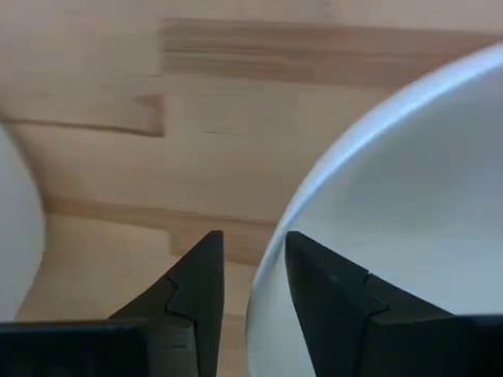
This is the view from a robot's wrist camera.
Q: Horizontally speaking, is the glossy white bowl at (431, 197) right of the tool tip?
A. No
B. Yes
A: B
